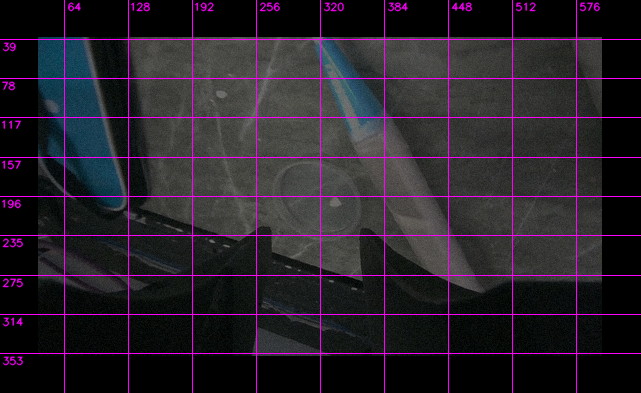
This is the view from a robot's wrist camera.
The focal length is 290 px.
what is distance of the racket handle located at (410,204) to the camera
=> about 16.0 centimeters
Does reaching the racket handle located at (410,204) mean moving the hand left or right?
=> right
